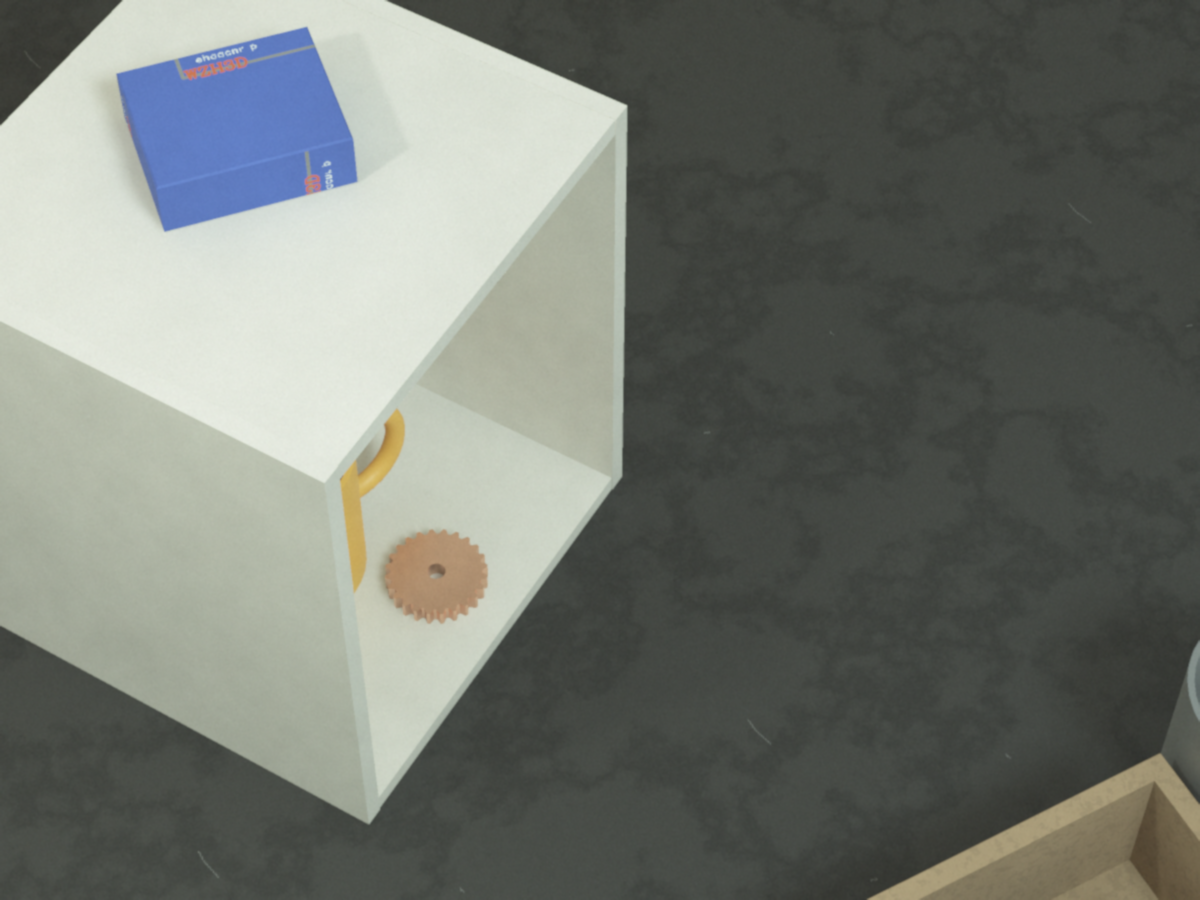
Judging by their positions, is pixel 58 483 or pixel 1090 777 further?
pixel 1090 777

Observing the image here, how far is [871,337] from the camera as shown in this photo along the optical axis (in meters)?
1.475

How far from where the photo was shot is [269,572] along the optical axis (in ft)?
3.836

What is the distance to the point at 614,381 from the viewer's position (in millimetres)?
1347

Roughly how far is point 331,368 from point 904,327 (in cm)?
44.6

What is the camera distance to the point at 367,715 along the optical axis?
1.240 meters

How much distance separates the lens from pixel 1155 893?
4.195 feet

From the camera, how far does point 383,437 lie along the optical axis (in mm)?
1424

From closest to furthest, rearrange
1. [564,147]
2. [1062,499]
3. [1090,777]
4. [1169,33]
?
[564,147] < [1090,777] < [1062,499] < [1169,33]

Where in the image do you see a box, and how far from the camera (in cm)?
(237,128), 116.0 cm

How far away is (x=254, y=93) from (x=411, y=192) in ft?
0.251

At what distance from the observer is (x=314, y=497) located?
1.100 meters

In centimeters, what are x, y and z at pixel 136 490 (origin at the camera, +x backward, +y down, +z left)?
(-118.0, 1.7, 19.3)

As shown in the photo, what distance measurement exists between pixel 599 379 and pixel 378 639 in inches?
6.41

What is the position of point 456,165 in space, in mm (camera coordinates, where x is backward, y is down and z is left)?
(-1185, -119, 60)

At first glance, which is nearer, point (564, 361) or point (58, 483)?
point (58, 483)

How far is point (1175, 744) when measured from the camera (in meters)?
1.243

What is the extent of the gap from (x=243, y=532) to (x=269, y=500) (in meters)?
0.038
